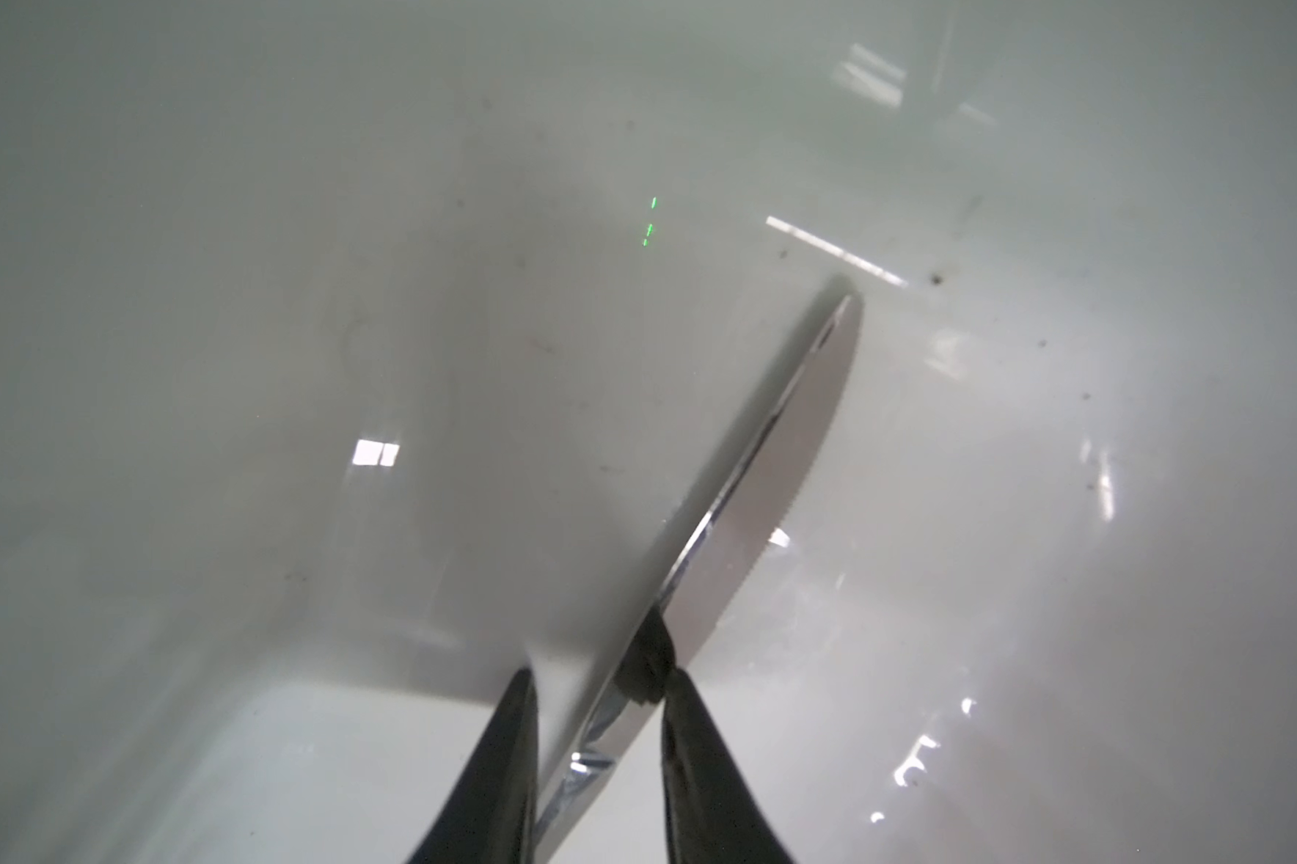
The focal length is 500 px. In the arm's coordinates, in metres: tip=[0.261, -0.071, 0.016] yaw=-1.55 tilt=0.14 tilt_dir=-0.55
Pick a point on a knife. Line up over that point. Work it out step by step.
Knife: at (753, 472)
Spot straight below the gripper: (602, 692)
Error right in the picture ≈ 0.025 m
Error up in the picture ≈ 0.044 m
Picture right, in the arm's axes = (cos(yaw), sin(yaw)) = (cos(-1.55), sin(-1.55)) = (0.021, -1.000)
Picture up, in the arm's axes = (-sin(yaw), cos(yaw)) = (1.000, 0.021)
Move = error right × picture right + error up × picture up = 0.025 × (0.021, -1.000) + 0.044 × (1.000, 0.021) = (0.045, -0.024) m
New position = tip + move = (0.261, -0.071) + (0.045, -0.024) = (0.306, -0.095) m
Length of the move = √(0.045² + (-0.024)²) = 0.051 m
Lined up to begin with (within 0.02 m)? 0.051 ≥ 0.02, so no
